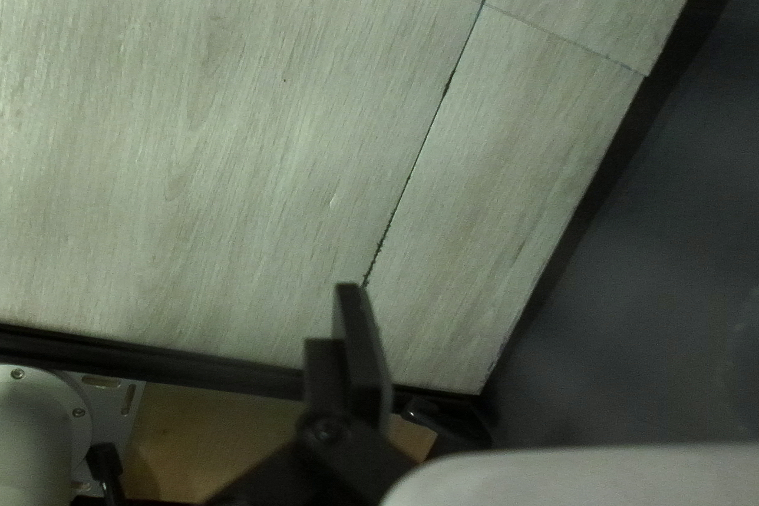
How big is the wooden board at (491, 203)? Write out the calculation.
True size ≈ 29.4 cm
Edges: (413, 384), (563, 40)
Size in pixels = √((563 − 413)² + (384 − 40)²) = 375 px
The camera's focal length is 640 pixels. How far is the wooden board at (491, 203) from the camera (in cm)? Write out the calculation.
Depth = focal length × true size / size in pixels = 640 × 29.4 / 375 = 50.2 cm
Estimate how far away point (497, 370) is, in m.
0.594
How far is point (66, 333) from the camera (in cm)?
45.8
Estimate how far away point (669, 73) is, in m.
0.485
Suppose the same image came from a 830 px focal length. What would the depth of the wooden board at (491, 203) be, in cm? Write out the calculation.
Depth = focal length × true size / size in pixels = 830 × 29.4 / 375 = 65.1 cm
